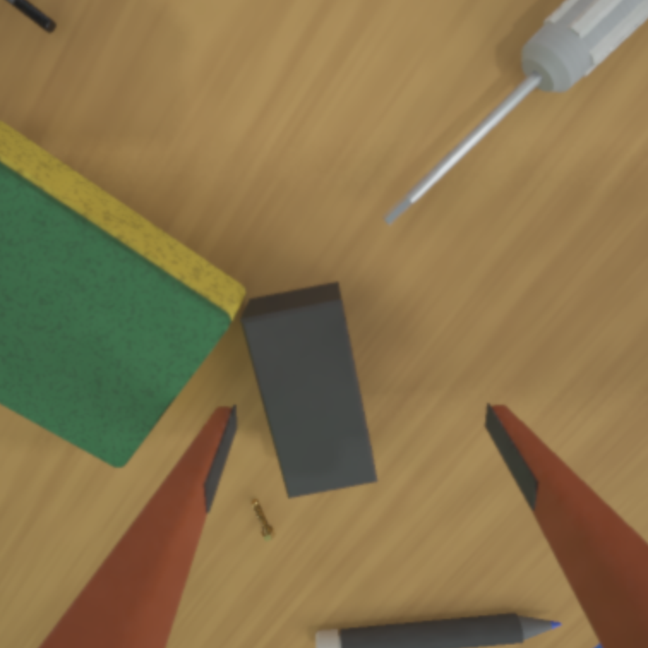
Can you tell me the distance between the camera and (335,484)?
0.509 ft

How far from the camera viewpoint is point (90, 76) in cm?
12.4

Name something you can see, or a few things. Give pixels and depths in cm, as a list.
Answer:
- sponge (31,283): 11.6 cm
- block (309,388): 14.1 cm
- pen (427,636): 20.3 cm
- bolt (266,527): 18.5 cm

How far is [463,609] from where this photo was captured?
209 mm

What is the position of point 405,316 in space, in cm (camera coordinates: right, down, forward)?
(2.9, -0.4, 15.5)

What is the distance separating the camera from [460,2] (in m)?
0.117

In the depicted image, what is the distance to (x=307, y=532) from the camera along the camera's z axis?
0.628 ft

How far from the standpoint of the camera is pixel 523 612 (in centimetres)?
21.1

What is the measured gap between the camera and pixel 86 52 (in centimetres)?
12.2

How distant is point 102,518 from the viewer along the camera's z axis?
18.7 cm
